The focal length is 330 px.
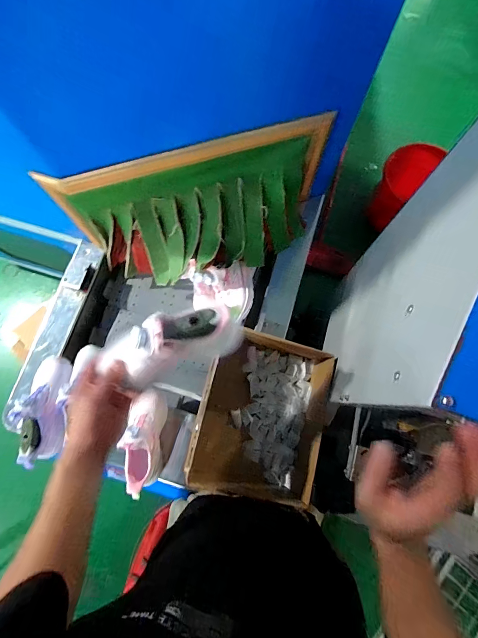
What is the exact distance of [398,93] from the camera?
183.7 cm

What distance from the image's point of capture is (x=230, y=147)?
68.5cm

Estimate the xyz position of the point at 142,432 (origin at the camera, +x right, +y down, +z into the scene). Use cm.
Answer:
(-19.8, 23.1, 67.0)

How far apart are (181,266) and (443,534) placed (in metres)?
1.267

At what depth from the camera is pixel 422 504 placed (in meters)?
0.314

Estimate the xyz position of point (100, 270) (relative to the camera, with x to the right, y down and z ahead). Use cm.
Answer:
(-36.7, -12.8, 86.5)

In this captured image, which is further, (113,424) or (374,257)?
(374,257)

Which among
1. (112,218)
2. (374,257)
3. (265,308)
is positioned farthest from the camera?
(265,308)

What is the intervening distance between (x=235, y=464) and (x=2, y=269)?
1529mm

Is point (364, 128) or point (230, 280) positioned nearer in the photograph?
point (230, 280)

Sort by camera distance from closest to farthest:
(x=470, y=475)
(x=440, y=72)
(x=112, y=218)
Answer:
1. (x=470, y=475)
2. (x=112, y=218)
3. (x=440, y=72)

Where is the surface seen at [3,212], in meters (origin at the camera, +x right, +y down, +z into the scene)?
(-1.259, -0.568, 1.747)

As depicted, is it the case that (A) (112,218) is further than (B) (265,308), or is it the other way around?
(B) (265,308)

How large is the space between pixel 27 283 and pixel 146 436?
54.14 inches

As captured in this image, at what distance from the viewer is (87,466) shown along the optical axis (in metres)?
0.436

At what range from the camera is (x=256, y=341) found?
777mm

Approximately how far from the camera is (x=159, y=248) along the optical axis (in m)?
0.773

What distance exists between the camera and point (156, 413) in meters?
0.727

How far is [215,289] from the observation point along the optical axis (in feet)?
2.630

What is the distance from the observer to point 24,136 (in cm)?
150.2

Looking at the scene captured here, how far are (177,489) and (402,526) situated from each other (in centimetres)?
56.8

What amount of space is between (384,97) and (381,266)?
1841 mm

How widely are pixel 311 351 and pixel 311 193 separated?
0.406 metres
